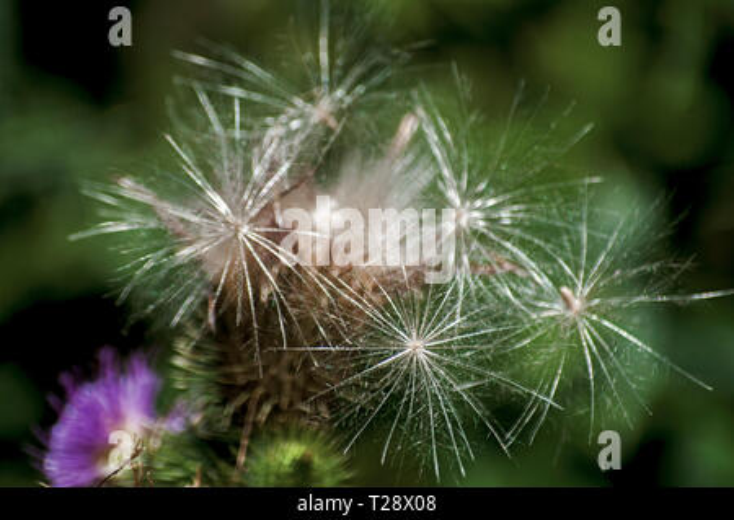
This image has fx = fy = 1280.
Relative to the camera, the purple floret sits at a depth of 22.1 cm.
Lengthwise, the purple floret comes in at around 2.7 cm.
